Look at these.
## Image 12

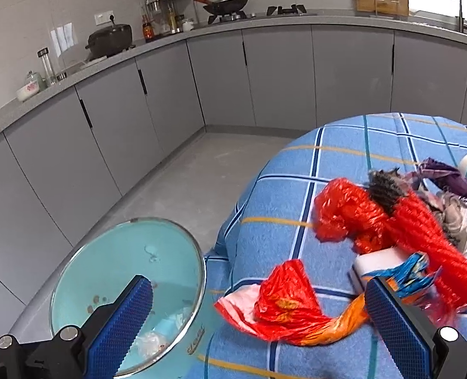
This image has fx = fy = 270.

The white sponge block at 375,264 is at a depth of 18.7 centimetres.
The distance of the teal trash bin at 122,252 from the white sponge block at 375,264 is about 34.0 centimetres.
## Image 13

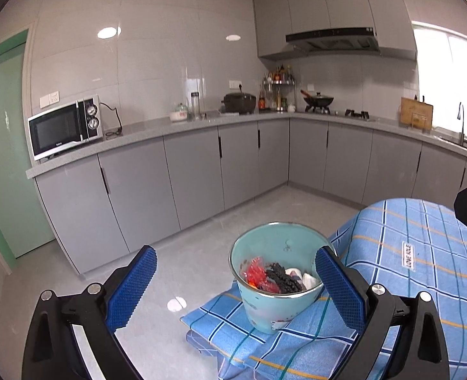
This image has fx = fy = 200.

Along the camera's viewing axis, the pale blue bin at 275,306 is 30.7 centimetres out.
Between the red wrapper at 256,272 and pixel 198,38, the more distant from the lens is pixel 198,38.
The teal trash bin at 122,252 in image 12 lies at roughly 36.9 centimetres from the camera.
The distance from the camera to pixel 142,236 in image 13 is 114.5 centimetres.
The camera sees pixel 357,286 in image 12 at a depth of 19.5 centimetres.
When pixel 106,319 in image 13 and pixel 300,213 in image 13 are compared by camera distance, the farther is pixel 300,213 in image 13.
